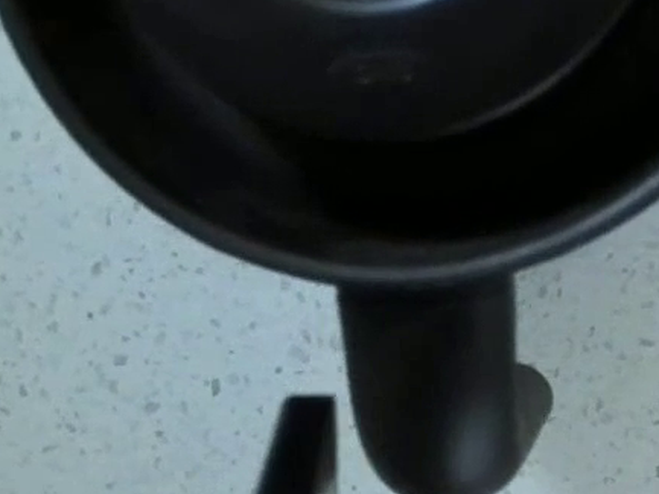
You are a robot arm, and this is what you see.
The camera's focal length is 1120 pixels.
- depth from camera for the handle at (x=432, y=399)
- The handle at (x=432, y=399) lies at roughly 0.184 meters from the camera.
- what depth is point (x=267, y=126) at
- The photo places point (x=267, y=126) at a depth of 0.184 meters.
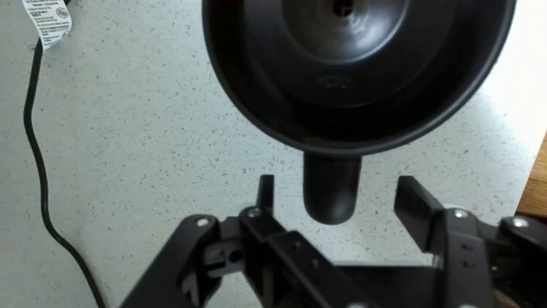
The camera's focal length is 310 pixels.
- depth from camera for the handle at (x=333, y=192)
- The handle at (x=333, y=192) lies at roughly 0.160 meters from the camera.
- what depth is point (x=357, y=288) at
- The photo places point (x=357, y=288) at a depth of 0.074 meters.
